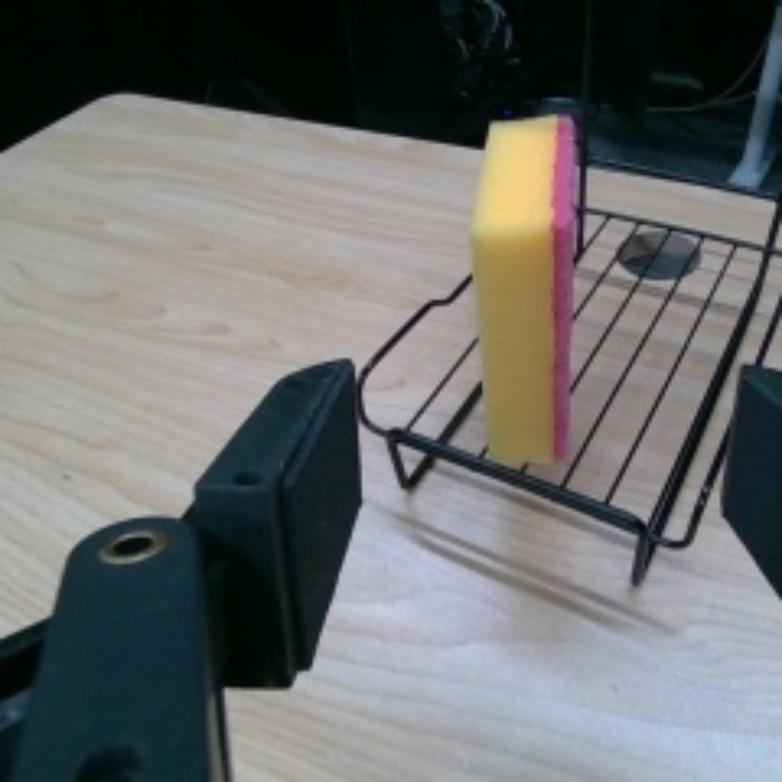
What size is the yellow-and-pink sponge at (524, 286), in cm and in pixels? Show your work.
Real size ≈ 12.4 cm
Opposite edges: (524, 122), (524, 464)
Size in pixels = 464 - 122 = 342 px
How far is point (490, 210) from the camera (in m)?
0.21
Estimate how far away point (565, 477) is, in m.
0.32
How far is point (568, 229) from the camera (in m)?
0.20
